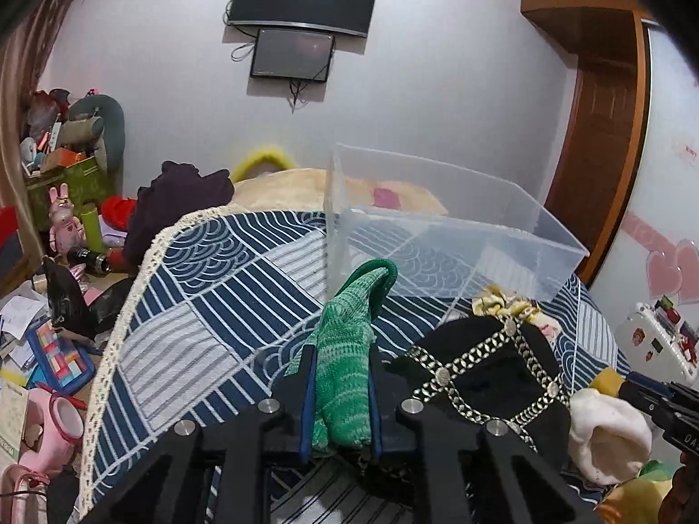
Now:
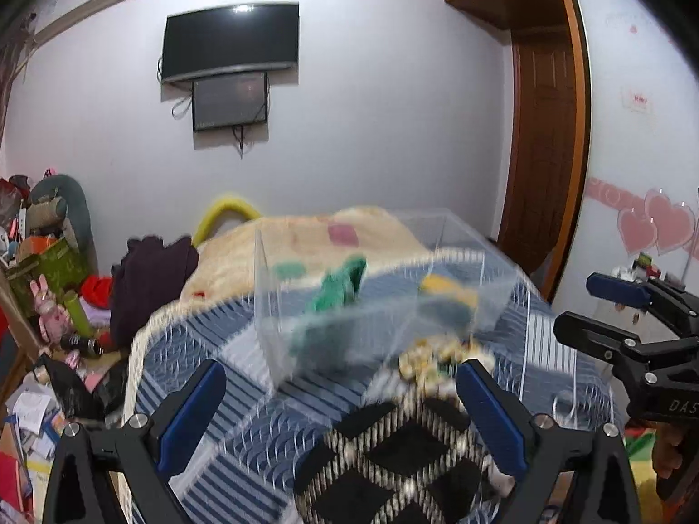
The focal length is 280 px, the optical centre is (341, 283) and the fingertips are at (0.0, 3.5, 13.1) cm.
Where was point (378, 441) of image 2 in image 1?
[474, 361]
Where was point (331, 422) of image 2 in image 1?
[404, 347]
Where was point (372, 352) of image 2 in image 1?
[439, 293]
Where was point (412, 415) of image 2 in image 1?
[512, 336]
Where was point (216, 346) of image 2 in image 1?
[261, 250]
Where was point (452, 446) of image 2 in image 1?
[547, 391]
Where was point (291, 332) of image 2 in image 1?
[373, 223]
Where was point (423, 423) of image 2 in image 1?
[521, 352]
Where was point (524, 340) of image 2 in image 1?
[575, 323]
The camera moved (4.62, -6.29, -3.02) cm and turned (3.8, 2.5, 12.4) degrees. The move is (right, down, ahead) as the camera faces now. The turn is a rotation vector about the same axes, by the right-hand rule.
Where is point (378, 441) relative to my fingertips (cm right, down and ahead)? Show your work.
Same point in image 1: (474, 361)
Lens distortion: too large to triangulate
Depth by eye ≈ 15.2 cm
Right of the camera ≈ 2.3 cm
Down from the camera ≈ 9.8 cm
From the fingertips = (right, down, depth) − fingertips = (2.3, 9.8, 15.2) − (0.0, 3.5, 13.1) = (2.3, 6.3, 2.1) cm
Between the fingers? no
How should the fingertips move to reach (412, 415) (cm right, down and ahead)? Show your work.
Same point in image 1: (512, 336)
Lens distortion: too large to triangulate
Depth by eye ≈ 15.8 cm
Right of the camera ≈ 4.4 cm
Down from the camera ≈ 8.3 cm
From the fingertips = (right, down, depth) − fingertips = (4.4, 8.3, 15.8) − (0.0, 3.5, 13.1) = (4.4, 4.8, 2.7) cm
Between the fingers? no
